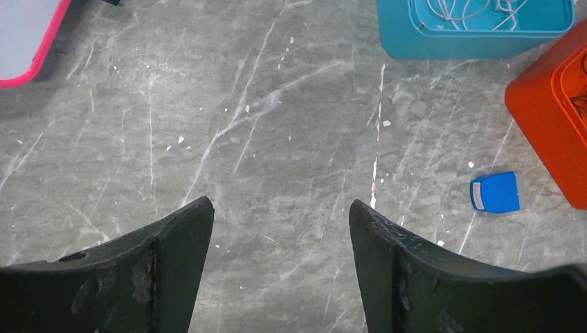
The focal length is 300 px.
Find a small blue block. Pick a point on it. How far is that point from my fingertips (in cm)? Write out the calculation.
Where the fingertips would meet: pixel (280, 203), depth ≈ 14.9 cm
Small blue block: pixel (498, 190), depth ≈ 31.6 cm
Forward = object depth - fingertip depth = 31.6 - 14.9 = 16.7 cm
Right of the fingertips ≈ 22.5 cm
Down from the fingertips ≈ 0.6 cm
Straight-line distance = √(forward² + right² + down²) = √(16.7² + 22.5² + 0.6²) = 28.0 cm
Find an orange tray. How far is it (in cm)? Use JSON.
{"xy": [551, 121], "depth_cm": 31.6}
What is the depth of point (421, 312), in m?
0.067
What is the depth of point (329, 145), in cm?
30.0
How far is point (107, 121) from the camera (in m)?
0.258
